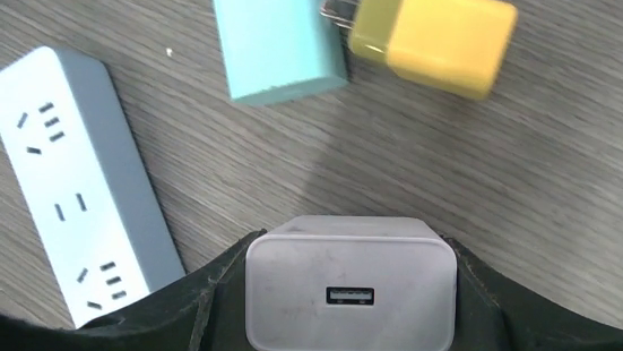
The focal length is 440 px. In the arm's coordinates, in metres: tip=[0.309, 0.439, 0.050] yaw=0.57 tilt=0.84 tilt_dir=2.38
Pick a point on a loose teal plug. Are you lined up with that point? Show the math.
Loose teal plug: pixel (280, 30)
Spot straight below the gripper: (355, 246)
Error right in the image ≈ -0.025 m
Error up in the image ≈ 0.073 m
Image right, in the arm's axes = (cos(yaw), sin(yaw)) = (cos(0.57), sin(0.57)) = (0.842, 0.540)
Image up, in the arm's axes = (-sin(yaw), cos(yaw)) = (-0.540, 0.842)
Move = error right · image right + error up · image up = -0.025 · (0.842, 0.540) + 0.073 · (-0.540, 0.842) = (-0.060, 0.048) m
New position = tip + move = (0.309, 0.439) + (-0.060, 0.048) = (0.249, 0.487) m
Length of the move = √((-0.060)² + 0.048²) = 0.077 m
Lined up (within 0.02 m)? 0.077 ≥ 0.02, so no
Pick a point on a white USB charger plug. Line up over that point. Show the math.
White USB charger plug: pixel (351, 287)
Spot straight below the gripper: (355, 246)
Error right in the image ≈ 0.011 m
Error up in the image ≈ -0.002 m
Image right, in the arm's axes = (cos(yaw), sin(yaw)) = (cos(0.57), sin(0.57)) = (0.842, 0.540)
Image up, in the arm's axes = (-sin(yaw), cos(yaw)) = (-0.540, 0.842)
Move = error right · image right + error up · image up = 0.011 · (0.842, 0.540) + (-0.002) · (-0.540, 0.842) = (0.010, 0.004) m
New position = tip + move = (0.309, 0.439) + (0.010, 0.004) = (0.319, 0.443) m
Length of the move = √(0.010² + 0.004²) = 0.011 m
Lined up to begin with (within 0.02 m)? 0.011 < 0.02, so yes
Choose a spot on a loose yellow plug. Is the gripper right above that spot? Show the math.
Loose yellow plug: pixel (443, 32)
Spot straight below the gripper: (355, 246)
Error right in the image ≈ 0.030 m
Error up in the image ≈ 0.065 m
Image right, in the arm's axes = (cos(yaw), sin(yaw)) = (cos(0.57), sin(0.57)) = (0.842, 0.540)
Image up, in the arm's axes = (-sin(yaw), cos(yaw)) = (-0.540, 0.842)
Move = error right · image right + error up · image up = 0.030 · (0.842, 0.540) + 0.065 · (-0.540, 0.842) = (-0.010, 0.071) m
New position = tip + move = (0.309, 0.439) + (-0.010, 0.071) = (0.299, 0.510) m
Length of the move = √((-0.010)² + 0.071²) = 0.072 m
Lined up (within 0.02 m)? 0.072 ≥ 0.02, so no
